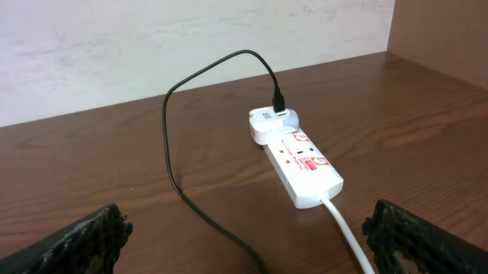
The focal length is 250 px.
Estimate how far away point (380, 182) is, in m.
0.31
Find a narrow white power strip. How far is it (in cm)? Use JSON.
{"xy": [313, 181], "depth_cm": 28.1}
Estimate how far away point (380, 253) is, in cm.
9.1
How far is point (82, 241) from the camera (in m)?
0.07
